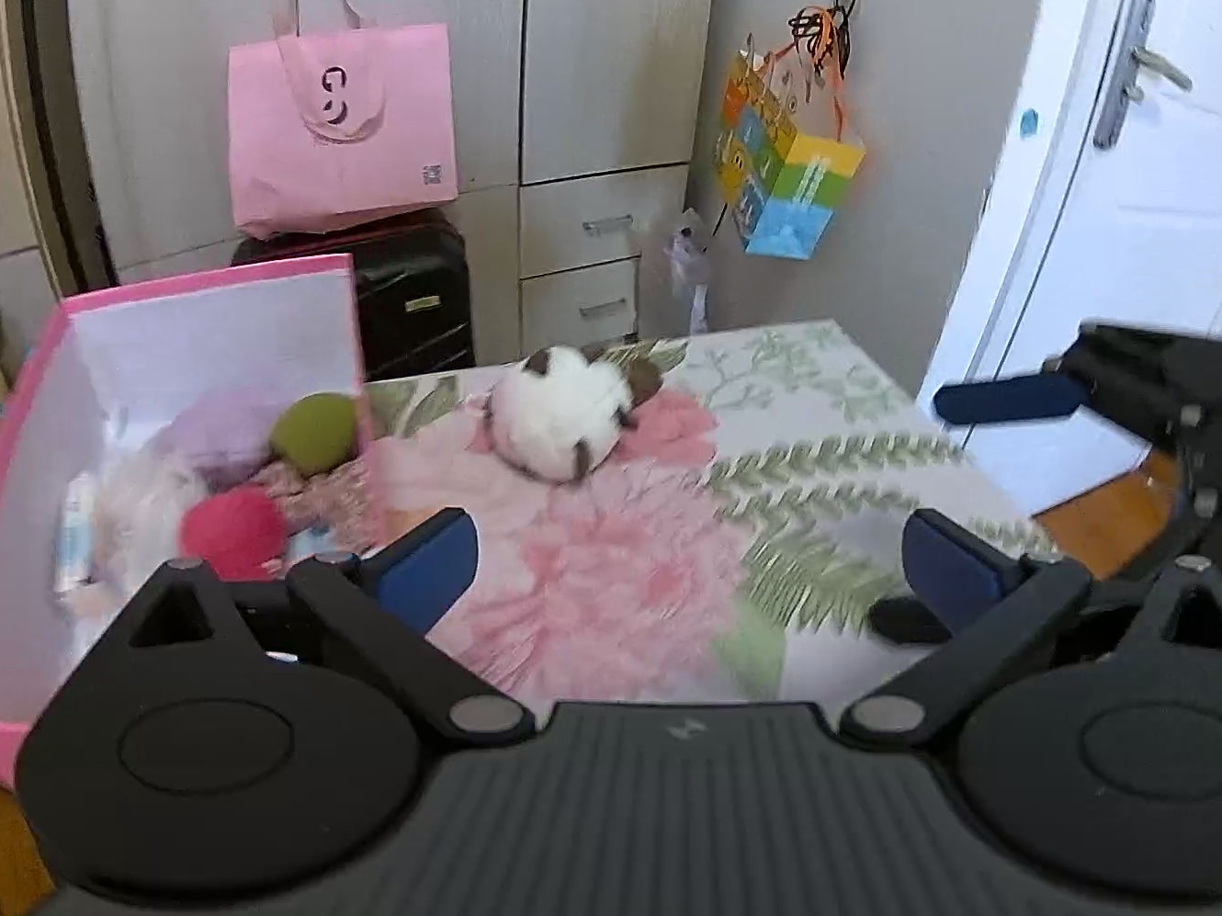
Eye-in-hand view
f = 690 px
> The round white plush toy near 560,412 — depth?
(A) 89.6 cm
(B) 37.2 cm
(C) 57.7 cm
B
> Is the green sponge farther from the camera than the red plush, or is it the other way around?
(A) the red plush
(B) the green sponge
B
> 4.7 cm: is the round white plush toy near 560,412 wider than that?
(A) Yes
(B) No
A
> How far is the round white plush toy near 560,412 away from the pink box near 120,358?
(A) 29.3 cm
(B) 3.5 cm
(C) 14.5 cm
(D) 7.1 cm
A
